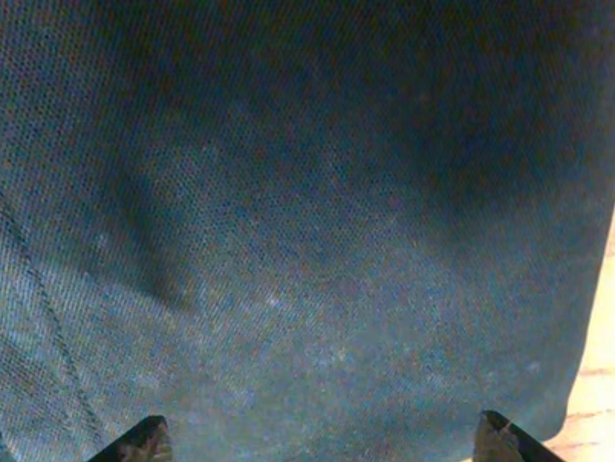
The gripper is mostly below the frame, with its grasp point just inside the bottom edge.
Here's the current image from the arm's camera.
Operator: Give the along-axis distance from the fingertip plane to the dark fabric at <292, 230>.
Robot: 0.053 m.
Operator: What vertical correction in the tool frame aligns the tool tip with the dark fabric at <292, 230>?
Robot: Up 0.027 m.
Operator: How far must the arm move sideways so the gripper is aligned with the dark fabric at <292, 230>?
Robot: Left 0.007 m.
